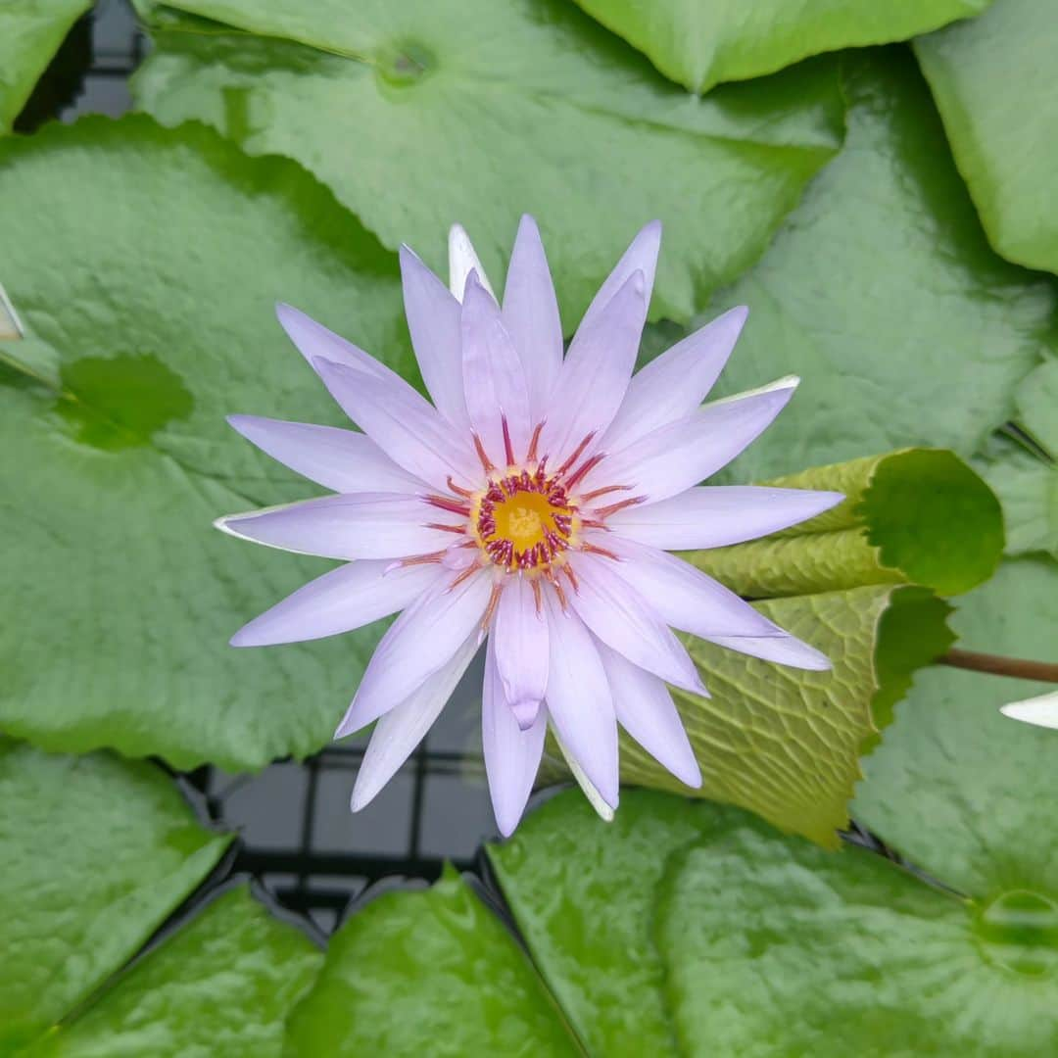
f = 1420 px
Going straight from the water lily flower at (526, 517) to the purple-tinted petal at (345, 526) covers 45 mm.
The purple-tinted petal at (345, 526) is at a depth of 302 mm.
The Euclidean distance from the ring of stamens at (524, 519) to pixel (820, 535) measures 83 mm.
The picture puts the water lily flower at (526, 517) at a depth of 325 mm.
